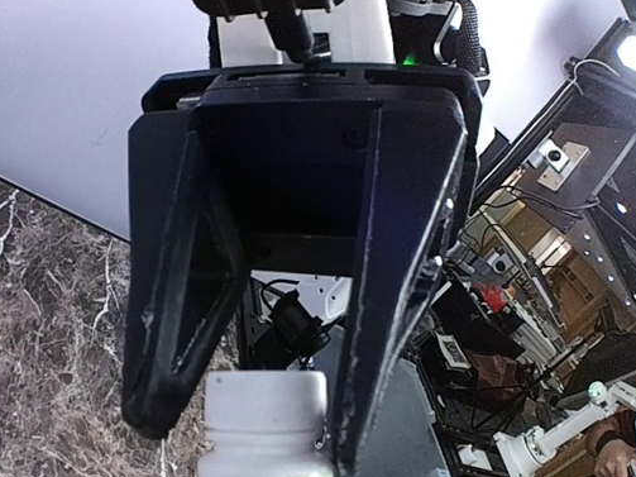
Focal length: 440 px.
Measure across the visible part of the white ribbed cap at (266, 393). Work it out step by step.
Physical size ≈ 1.2 cm
Opposite edges: (265, 431), (267, 371)
Size in pixels = √((267 − 265)² + (431 − 371)²) = 60 px
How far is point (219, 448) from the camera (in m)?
0.078
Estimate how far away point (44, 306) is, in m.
0.487
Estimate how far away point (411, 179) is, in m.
0.087
